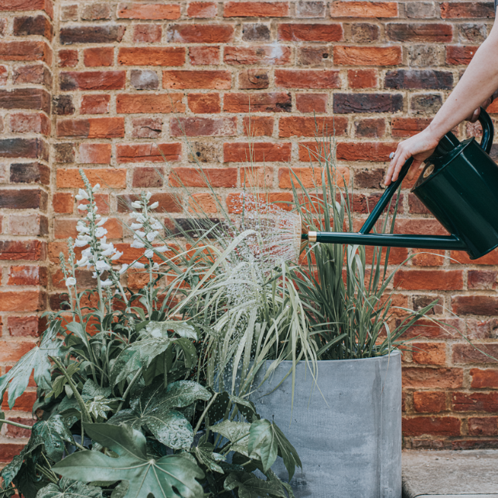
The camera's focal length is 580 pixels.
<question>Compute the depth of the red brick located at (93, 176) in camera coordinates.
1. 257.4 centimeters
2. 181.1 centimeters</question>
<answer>2</answer>
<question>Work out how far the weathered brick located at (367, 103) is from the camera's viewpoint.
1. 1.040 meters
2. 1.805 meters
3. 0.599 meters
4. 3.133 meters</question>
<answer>2</answer>
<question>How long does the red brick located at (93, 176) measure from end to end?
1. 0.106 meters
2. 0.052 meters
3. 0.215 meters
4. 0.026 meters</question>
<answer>3</answer>
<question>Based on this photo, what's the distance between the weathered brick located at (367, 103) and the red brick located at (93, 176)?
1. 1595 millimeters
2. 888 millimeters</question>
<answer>2</answer>
